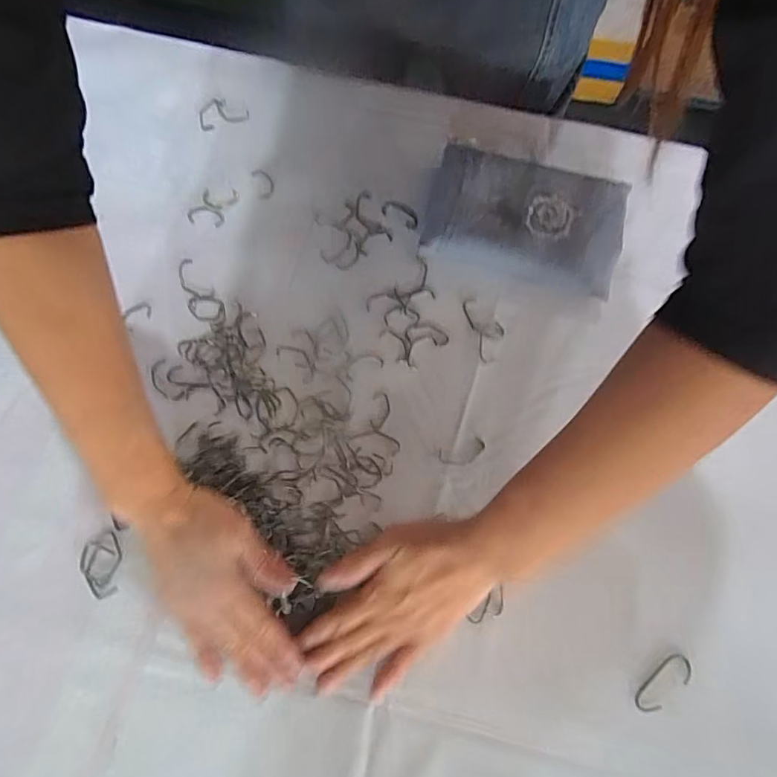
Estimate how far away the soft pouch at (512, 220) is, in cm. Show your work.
Endpoints: (426, 198), (622, 245)
Real size ≈ 17.5 cm
Size in pixels = √((622 − 426)² + (245 − 198)²) = 202 px
Focal length ≈ 500 px
Depth = focal length × real size ÷ size in pixels = 500 × 17.5 ÷ 202 = 43.3 cm
